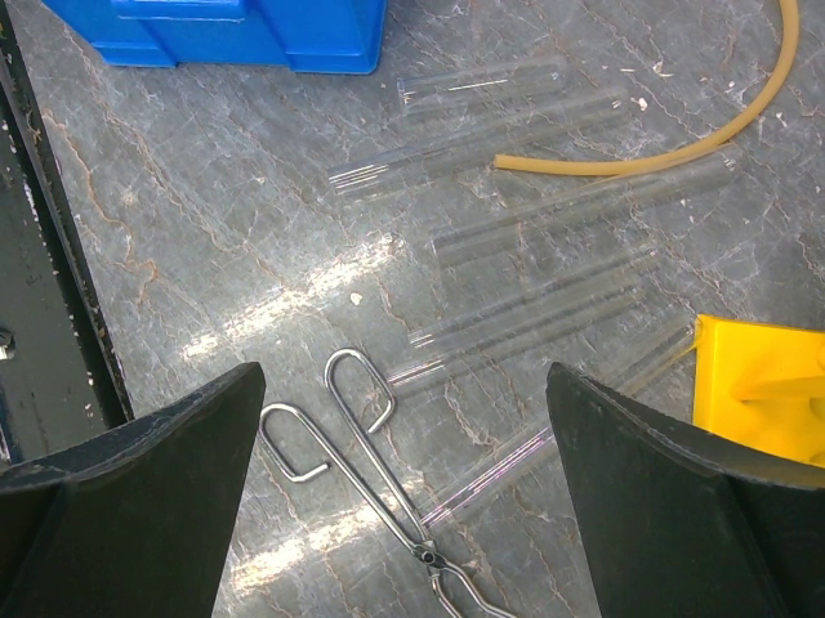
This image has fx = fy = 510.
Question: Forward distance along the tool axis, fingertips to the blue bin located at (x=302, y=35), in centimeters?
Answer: 22.6 cm in the pointing direction.

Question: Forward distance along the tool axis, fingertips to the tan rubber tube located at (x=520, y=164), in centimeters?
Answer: 17.4 cm in the pointing direction.

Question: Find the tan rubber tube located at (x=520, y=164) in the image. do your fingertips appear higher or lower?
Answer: The fingertips are lower in the image.

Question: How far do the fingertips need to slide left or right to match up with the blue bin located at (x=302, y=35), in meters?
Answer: 0.058 m left or so.

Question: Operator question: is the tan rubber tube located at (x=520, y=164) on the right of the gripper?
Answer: yes

